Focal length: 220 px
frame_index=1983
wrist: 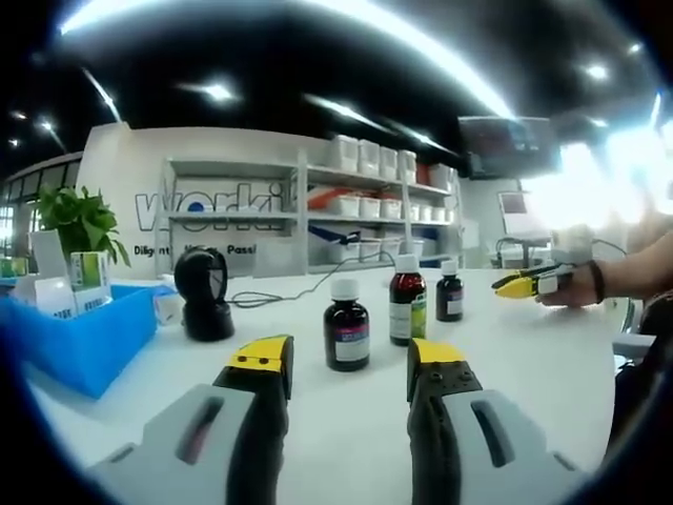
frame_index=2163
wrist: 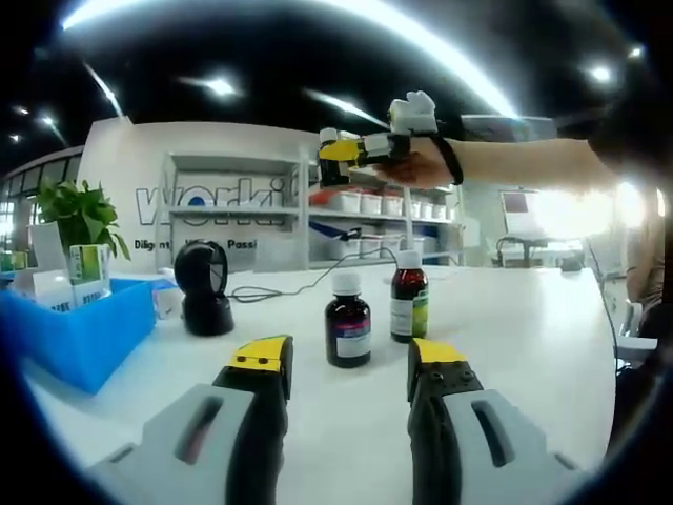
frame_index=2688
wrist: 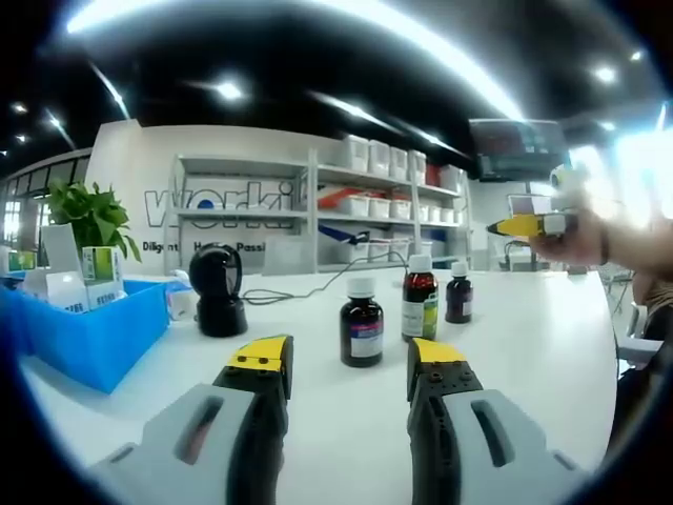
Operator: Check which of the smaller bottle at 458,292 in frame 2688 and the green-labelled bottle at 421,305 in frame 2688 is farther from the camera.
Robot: smaller bottle
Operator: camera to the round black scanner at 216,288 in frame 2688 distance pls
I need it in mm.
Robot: 271
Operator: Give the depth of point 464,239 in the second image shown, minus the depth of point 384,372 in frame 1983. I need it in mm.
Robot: 2318
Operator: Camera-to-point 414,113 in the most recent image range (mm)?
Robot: 2250
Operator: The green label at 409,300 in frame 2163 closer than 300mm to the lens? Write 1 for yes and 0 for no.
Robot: 1
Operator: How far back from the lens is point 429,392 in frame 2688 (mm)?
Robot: 65
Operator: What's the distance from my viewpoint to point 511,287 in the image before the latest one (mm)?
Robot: 464
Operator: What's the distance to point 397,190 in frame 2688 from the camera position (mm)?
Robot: 2036
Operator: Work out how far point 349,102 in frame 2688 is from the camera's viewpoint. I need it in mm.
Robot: 2086
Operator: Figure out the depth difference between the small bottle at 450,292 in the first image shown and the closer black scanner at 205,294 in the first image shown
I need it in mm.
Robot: 46
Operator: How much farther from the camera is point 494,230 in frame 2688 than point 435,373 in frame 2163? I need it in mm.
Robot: 166
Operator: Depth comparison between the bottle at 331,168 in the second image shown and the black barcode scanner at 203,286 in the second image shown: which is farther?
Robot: bottle
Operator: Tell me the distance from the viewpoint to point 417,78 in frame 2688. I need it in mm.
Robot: 1722
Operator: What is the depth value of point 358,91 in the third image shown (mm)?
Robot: 1932
